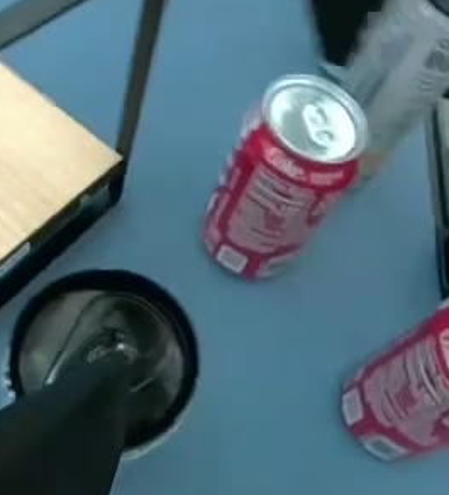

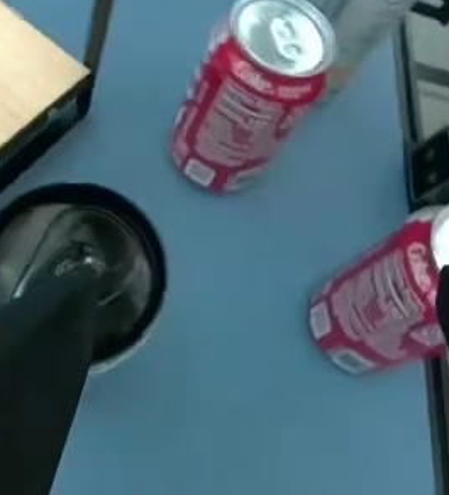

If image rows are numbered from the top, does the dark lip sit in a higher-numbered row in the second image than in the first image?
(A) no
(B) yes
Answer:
A
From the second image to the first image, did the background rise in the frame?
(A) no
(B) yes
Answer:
A
